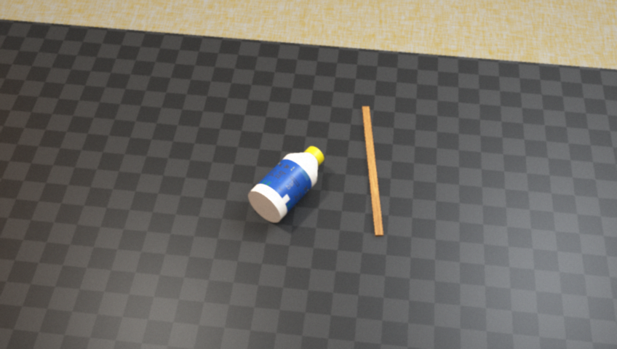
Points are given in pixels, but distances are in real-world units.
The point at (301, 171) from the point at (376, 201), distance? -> 0.124 metres
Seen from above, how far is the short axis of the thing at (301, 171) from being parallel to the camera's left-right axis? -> 37°
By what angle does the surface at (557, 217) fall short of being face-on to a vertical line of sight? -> 0°
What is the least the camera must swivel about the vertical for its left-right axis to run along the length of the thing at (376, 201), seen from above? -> 88°
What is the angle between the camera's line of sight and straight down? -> 38°
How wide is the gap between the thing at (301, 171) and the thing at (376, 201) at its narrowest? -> 0.073 metres
